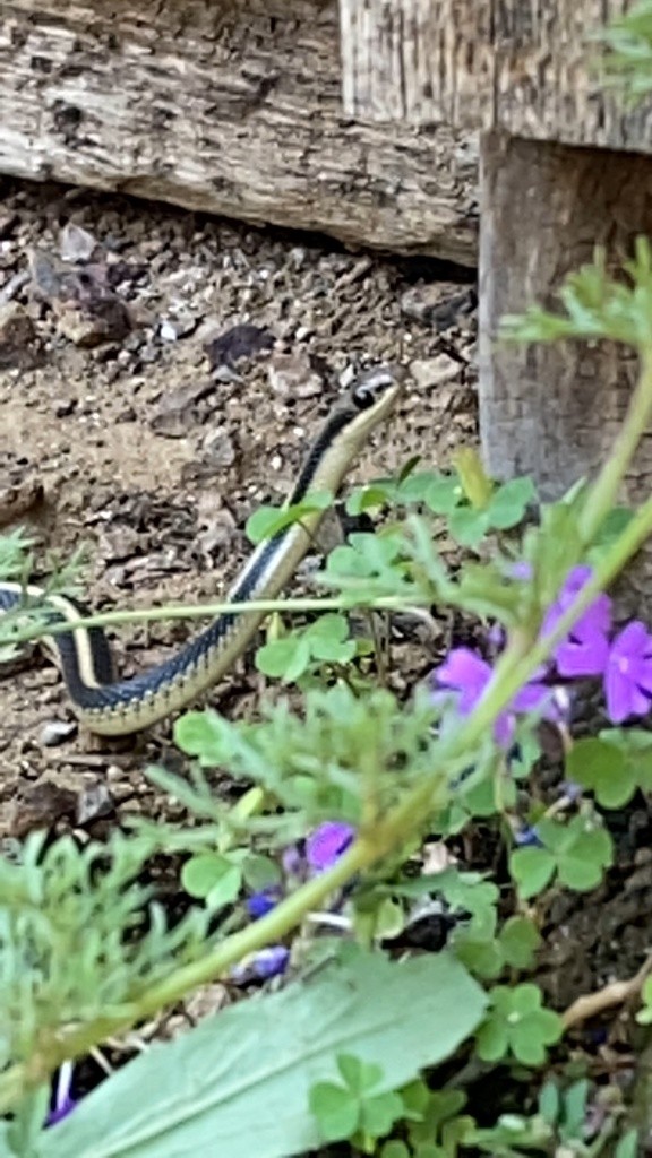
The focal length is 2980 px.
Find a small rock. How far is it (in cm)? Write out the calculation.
Position in the image: (437, 304)
Edges: (401, 304), (477, 303)
Size in the image = √((477 - 401)² + (304 - 303)²) = 76 px
Physical size ≈ 2.4 cm
Depth = focal length · physical size / size in the image = 2980 · 2.4 / 76 = 94.1 cm
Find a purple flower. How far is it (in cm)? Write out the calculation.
Position in the image: (473, 685)
Edges: (435, 668), (554, 719)
Size in the image = √((554 - 435)² + (719 - 668)²) = 129 px
Physical size ≈ 2.3 cm
Depth = focal length · physical size / size in the image = 2980 · 2.3 / 129 = 53.1 cm
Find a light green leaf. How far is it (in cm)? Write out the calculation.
Position in the image: (601, 771)
Edges: (574, 743), (629, 800)
Size in the image = √((629 - 574)² + (800 - 743)²) = 79 px
Physical size ≈ 1.4 cm
Depth = focal length · physical size / size in the image = 2980 · 1.4 / 79 = 52.8 cm
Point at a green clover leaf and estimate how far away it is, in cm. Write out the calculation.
Position in the image: (517, 1026)
Edges: (482, 1060), (541, 1003)
Size in the image = √((541 - 482)² + (1060 - 1003)²) = 82 px
Physical size ≈ 1.4 cm
Depth = focal length · physical size / size in the image = 2980 · 1.4 / 82 = 50.9 cm
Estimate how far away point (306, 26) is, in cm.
89.1
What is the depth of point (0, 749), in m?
0.738
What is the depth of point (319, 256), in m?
0.975
